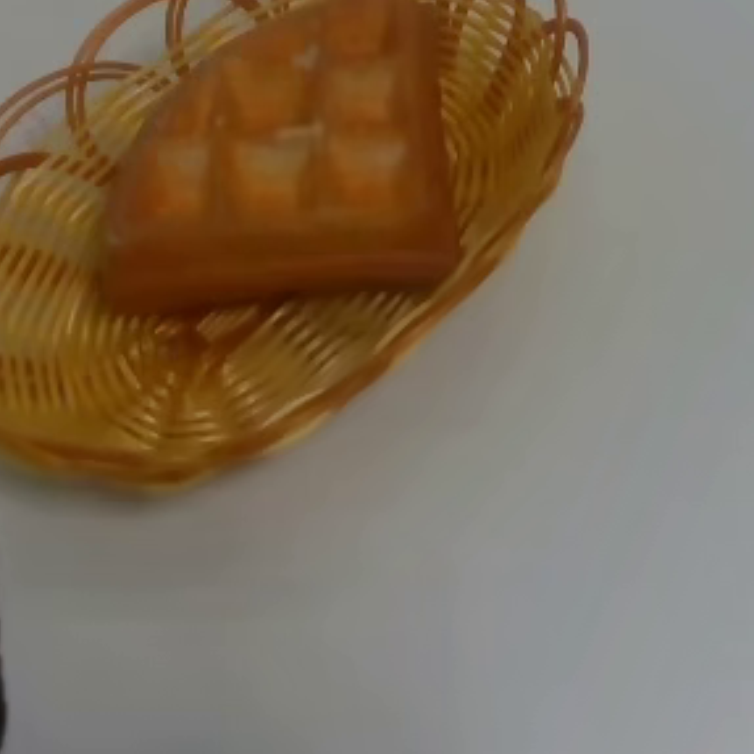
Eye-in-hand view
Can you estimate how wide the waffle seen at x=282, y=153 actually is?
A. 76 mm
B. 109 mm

A. 76 mm

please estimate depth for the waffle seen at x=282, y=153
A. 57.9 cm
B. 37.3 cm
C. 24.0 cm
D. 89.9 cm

B. 37.3 cm

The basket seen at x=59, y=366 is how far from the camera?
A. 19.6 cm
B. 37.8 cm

B. 37.8 cm

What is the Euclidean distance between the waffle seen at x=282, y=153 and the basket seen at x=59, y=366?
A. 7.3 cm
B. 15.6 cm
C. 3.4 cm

A. 7.3 cm

